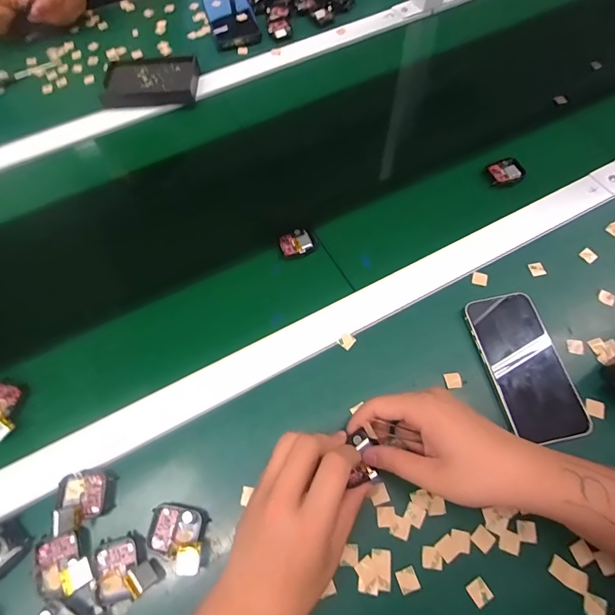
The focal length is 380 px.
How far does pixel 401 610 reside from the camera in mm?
299

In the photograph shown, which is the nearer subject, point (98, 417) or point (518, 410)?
point (518, 410)

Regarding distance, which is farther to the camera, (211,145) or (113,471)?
(211,145)

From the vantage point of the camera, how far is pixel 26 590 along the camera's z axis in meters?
0.312

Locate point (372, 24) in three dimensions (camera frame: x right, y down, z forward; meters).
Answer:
(0.110, -0.481, 0.643)

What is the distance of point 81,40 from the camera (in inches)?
26.07

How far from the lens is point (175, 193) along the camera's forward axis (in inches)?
27.04

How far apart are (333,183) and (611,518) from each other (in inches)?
38.00

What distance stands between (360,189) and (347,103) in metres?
0.217

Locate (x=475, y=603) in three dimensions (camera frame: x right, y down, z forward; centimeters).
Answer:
(13.4, 23.5, 30.0)

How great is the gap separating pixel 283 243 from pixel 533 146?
475mm

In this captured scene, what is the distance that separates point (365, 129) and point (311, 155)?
0.163m

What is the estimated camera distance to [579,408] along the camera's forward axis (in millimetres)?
356

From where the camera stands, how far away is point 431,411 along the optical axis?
0.936 feet

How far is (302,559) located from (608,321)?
0.384 metres

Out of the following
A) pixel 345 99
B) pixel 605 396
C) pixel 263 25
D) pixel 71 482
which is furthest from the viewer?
pixel 345 99

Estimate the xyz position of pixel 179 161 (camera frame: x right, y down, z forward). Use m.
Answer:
(-0.226, -0.259, 0.670)

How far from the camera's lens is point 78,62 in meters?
0.628

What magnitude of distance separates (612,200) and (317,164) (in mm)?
734

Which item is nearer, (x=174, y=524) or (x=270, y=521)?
(x=270, y=521)

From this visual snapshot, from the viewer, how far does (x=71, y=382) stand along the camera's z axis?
410 millimetres

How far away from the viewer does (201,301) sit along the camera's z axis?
0.538 metres

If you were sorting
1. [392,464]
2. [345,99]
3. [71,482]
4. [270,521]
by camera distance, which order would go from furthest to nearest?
[345,99] > [71,482] > [392,464] > [270,521]
